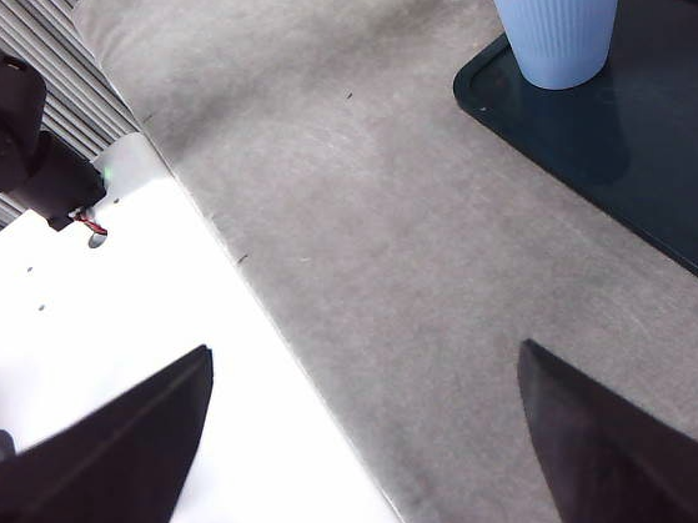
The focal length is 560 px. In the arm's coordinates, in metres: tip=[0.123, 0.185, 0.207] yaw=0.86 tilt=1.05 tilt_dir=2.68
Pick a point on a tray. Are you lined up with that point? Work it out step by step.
Tray: at (651, 140)
Spot straight below the gripper: (522, 509)
Error right in the picture: about 0.106 m
Error up in the picture: about 0.188 m
Picture right, in the arm's axes = (cos(yaw), sin(yaw)) = (cos(0.86), sin(0.86)) = (0.652, 0.758)
Picture up, in the arm's axes = (-sin(yaw), cos(yaw)) = (-0.758, 0.652)
Move = error right * picture right + error up * picture up = 0.106 * (0.652, 0.758) + 0.188 * (-0.758, 0.652) = (-0.073, 0.203) m
Goal = tip + move = (0.123, 0.185) + (-0.073, 0.203) = (0.050, 0.388) m
Distance to move = sqrt((-0.073)^2 + 0.203^2) = 0.216 m
Lined up (within 0.02 m)? 0.216 >= 0.02, so no
